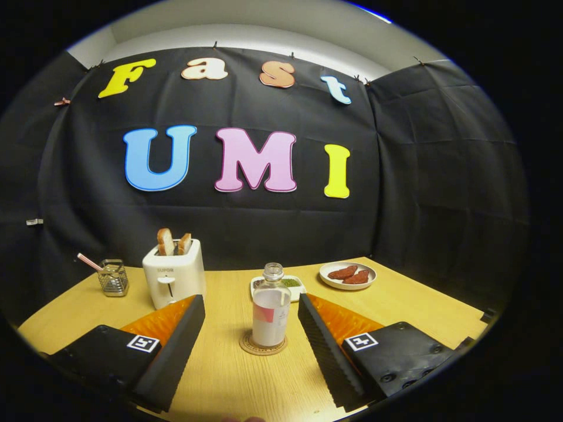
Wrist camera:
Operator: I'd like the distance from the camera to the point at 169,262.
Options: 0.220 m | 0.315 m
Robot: 0.315 m
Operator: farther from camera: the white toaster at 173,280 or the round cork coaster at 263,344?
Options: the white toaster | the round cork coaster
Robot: the white toaster
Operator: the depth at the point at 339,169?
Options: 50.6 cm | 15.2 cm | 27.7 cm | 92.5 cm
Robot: 92.5 cm
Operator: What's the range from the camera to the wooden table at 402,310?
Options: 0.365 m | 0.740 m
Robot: 0.365 m
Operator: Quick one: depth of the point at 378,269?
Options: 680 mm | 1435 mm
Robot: 680 mm
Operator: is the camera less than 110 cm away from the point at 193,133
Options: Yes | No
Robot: Yes
